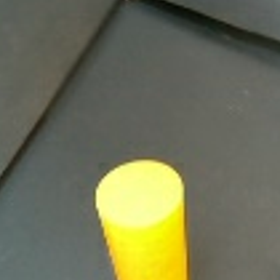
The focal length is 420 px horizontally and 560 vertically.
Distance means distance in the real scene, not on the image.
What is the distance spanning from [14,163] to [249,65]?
18.8 cm

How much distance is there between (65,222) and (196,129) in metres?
0.104

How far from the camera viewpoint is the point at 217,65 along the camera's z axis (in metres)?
0.336

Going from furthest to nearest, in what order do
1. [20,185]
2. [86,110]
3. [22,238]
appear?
[86,110] > [20,185] > [22,238]

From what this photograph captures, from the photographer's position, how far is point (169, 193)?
16.6 cm

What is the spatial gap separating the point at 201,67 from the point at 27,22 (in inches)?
5.28

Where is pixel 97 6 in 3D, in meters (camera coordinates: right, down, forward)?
(-0.035, -0.085, 0.363)

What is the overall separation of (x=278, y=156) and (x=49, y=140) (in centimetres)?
16.7

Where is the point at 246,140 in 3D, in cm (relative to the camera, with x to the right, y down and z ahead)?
(7.8, 0.0, 29.7)

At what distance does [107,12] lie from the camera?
369mm

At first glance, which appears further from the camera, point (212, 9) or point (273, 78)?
point (212, 9)

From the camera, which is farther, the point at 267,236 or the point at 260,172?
the point at 260,172

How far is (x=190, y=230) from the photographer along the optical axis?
26.9 cm

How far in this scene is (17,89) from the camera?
1.029 ft

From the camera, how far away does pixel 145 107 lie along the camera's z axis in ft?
1.059

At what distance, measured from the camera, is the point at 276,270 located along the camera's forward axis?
0.814 ft

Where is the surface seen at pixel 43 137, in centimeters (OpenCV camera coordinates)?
(-7.0, -0.1, 32.1)

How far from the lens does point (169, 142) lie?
304 mm

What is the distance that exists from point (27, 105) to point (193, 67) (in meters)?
0.128

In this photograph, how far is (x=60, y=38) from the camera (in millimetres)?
338

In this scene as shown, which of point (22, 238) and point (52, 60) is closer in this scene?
point (22, 238)

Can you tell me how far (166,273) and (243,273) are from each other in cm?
8.1

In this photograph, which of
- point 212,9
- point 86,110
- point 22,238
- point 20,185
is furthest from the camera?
point 212,9
